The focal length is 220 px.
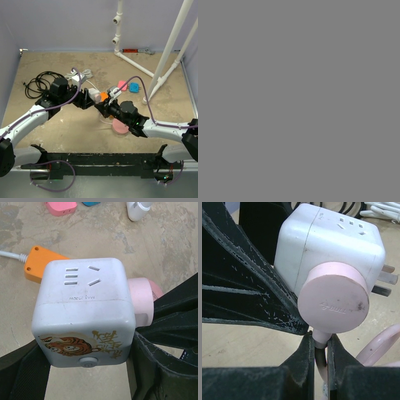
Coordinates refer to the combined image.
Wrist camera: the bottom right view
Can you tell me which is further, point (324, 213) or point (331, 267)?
point (324, 213)

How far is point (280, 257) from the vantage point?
11.5 cm

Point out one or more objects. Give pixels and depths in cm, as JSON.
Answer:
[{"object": "white cube adapter", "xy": [329, 244], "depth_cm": 10.7}, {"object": "round pink plug", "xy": [334, 304], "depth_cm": 10.7}]

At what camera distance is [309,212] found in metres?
0.127

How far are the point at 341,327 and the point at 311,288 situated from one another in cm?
2.7

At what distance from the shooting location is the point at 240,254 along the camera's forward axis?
0.102m

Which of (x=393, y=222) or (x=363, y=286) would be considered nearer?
(x=363, y=286)

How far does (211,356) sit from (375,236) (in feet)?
1.097

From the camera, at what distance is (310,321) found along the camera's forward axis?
0.114 m

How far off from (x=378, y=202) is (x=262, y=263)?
1.197 ft

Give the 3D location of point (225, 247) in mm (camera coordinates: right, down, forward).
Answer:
(-33, -23, 99)

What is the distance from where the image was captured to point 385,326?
0.945ft

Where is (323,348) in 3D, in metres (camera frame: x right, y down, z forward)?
(0.012, 0.024, 0.109)

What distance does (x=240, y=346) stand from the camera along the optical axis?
357 mm

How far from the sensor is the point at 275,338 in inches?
13.47

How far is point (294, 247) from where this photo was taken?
4.34 inches

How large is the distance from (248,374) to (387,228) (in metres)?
0.414

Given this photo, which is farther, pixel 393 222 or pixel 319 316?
pixel 393 222
